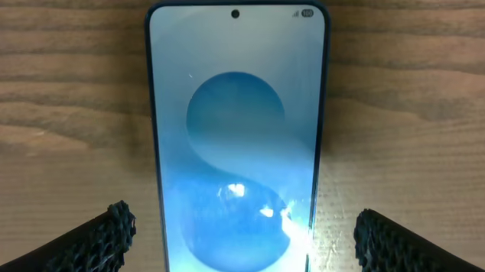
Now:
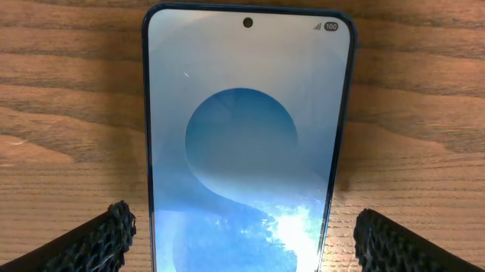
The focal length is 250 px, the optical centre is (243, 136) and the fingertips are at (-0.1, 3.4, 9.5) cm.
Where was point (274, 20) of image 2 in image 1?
[258, 10]
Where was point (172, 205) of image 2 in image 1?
[178, 181]
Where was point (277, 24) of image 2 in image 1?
[261, 14]
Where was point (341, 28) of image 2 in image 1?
[316, 14]
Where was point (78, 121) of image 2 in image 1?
[92, 110]
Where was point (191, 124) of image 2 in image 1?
[191, 107]
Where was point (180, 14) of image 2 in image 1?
[177, 10]
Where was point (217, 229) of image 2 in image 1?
[220, 202]
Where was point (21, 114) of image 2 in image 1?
[42, 108]
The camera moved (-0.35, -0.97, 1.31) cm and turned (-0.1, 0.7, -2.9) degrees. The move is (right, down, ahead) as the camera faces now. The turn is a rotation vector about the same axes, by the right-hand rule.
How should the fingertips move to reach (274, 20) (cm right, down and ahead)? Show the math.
Match in image 1: (258, 10)
Lens distortion: small
With the camera's turn undone = (258, 10) rotated by (0.1, -0.7, 2.9) degrees = (261, 10)
Parallax in x = 261 − 274 = -13 px
Pixels from centre = 261 − 243 = 18 px
Depth = (focal length × move right − pixels from centre × move ahead) / parallax = (250 × (-0.35) − 18 × 1.31) / (-13) = (-87.5 − 23.58) / (-13) = -111.08 / (-13) = 8.5 cm
Right of the camera = (x − centre x) × depth / focal length = (274 − 243) × 8.5 / 250 = 1.1 cm
Down from the camera = (y − centre y) × depth / focal length = (20 − 136) × 8.5 / 250 = -3.9 cm
Offset = (right, down, depth) − fingertips = (1.1, -3.9, 8.5) − (-0.1, 3.4, 9.5) = (1.2, -7.3, -1.0) cm
Would the fingertips close on that exact spot? no
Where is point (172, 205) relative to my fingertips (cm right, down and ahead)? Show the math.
Match in image 1: (178, 181)
Lens distortion: small
With the camera's turn undone = (178, 181) rotated by (0.1, -0.7, 2.9) degrees = (173, 177)
Parallax in y = 177 − 205 = -28 px
Pixels from centre = 177 − 136 = 41 px
Depth = (focal length × move down − pixels from centre × move ahead) / parallax = (250 × (-0.97) − 41 × 1.31) / (-28) = (-242.5 − 53.71) / (-28) = -296.21 / (-28) = 10.6 cm
Right of the camera = (x − centre x) × depth / focal length = (172 − 243) × 10.6 / 250 = -3.0 cm
Down from the camera = (y − centre y) × depth / focal length = (205 − 136) × 10.6 / 250 = 2.9 cm
Offset = (right, down, depth) − fingertips = (-3.0, 2.9, 10.6) − (-0.1, 3.4, 9.5) = (-2.9, -0.5, 1.1) cm
Would the fingertips close on that exact spot? maybe
